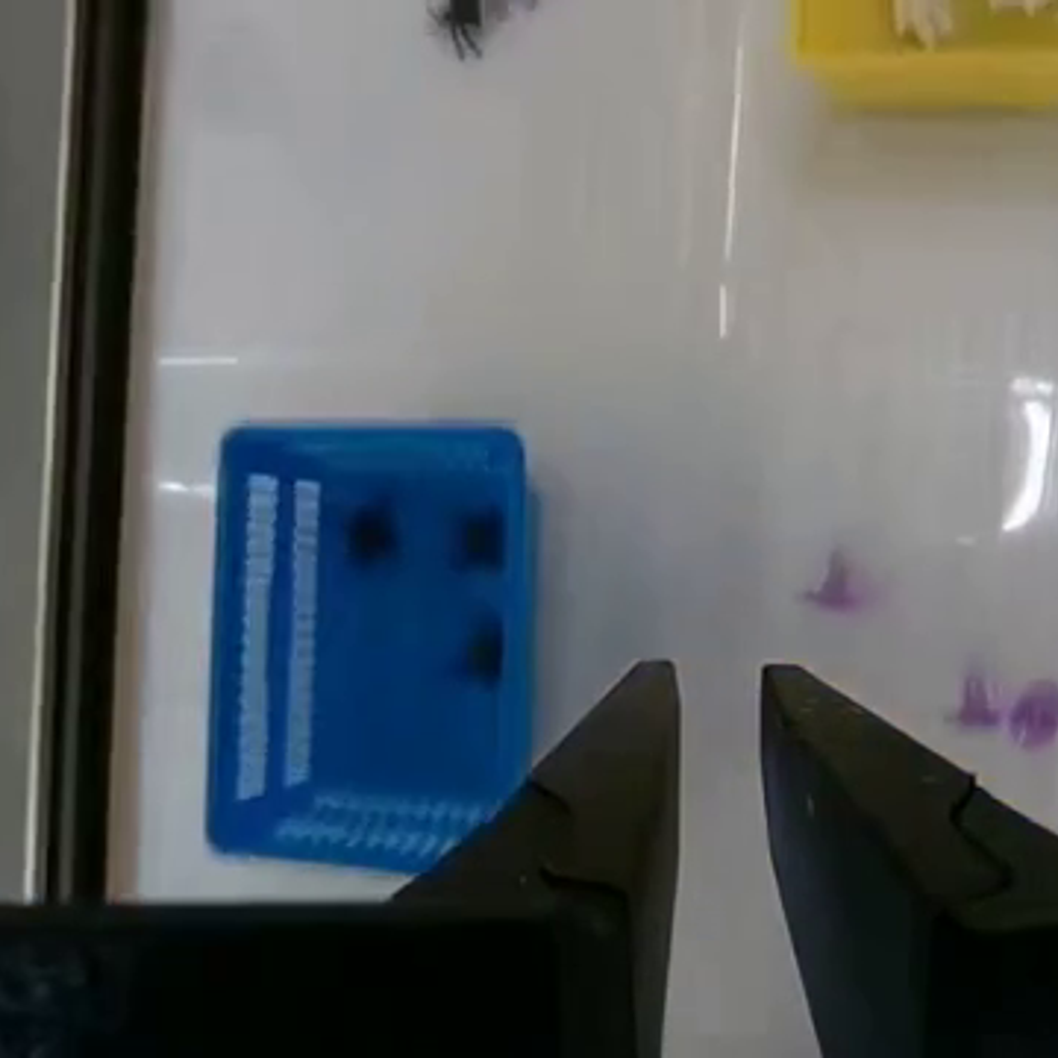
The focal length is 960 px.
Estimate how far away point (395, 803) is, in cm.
36.8
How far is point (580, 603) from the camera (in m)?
0.367
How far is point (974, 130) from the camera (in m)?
0.339
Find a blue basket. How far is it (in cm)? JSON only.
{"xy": [368, 645], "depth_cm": 37.8}
